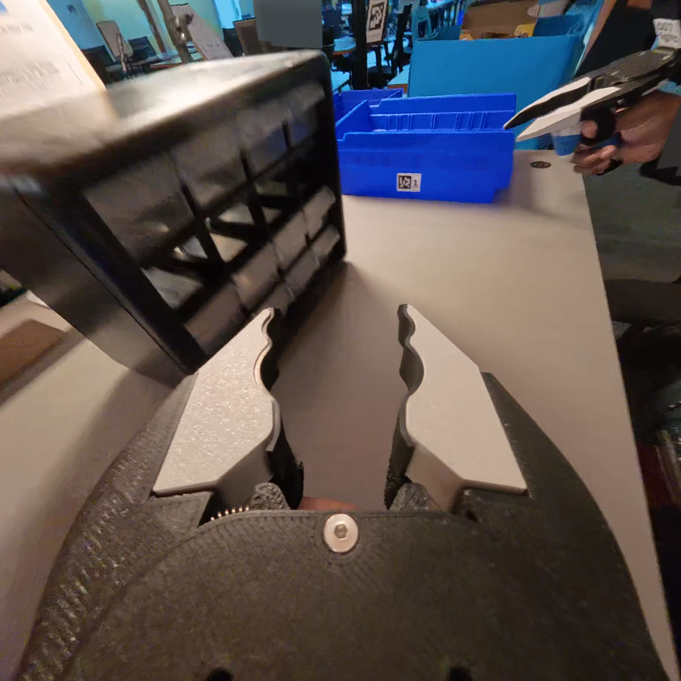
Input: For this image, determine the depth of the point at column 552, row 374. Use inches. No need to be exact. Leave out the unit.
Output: 10
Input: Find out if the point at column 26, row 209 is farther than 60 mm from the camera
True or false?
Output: True.
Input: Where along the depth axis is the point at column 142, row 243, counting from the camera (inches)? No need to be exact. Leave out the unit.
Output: 6
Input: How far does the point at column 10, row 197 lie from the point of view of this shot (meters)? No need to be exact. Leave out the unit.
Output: 0.12
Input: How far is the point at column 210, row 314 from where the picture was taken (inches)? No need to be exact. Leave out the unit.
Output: 8
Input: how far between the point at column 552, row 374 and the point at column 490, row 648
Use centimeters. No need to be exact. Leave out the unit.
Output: 29
